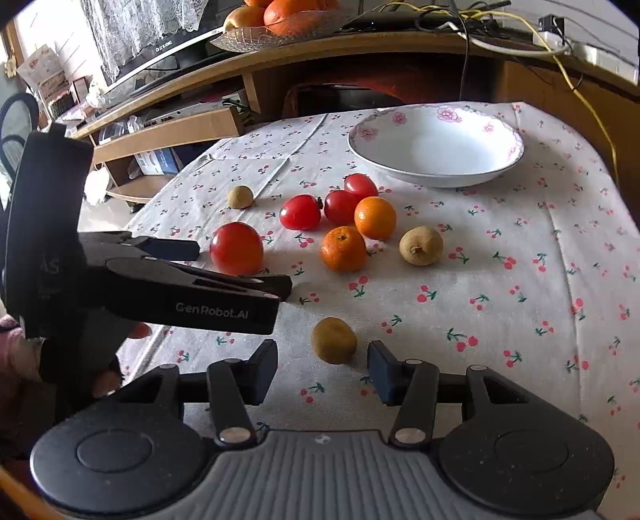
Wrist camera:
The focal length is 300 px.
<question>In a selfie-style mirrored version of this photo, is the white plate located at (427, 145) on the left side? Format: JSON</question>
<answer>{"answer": "yes"}</answer>
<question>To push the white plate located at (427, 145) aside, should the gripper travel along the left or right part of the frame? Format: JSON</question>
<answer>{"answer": "right"}</answer>
